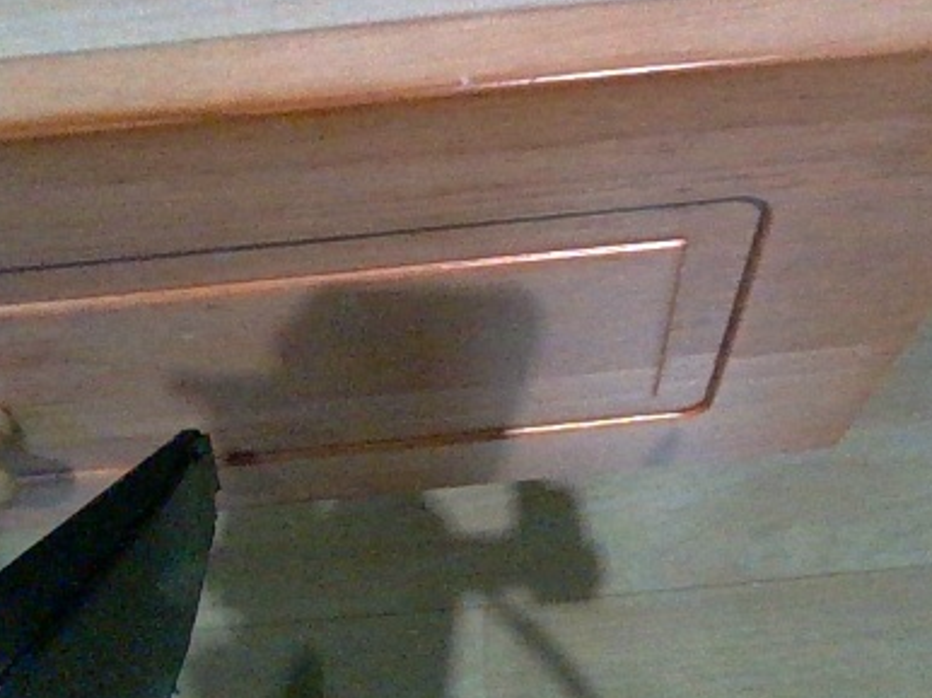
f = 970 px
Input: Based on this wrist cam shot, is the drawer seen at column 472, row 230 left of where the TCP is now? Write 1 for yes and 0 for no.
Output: 1
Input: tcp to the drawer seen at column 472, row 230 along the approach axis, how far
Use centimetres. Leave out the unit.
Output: 4
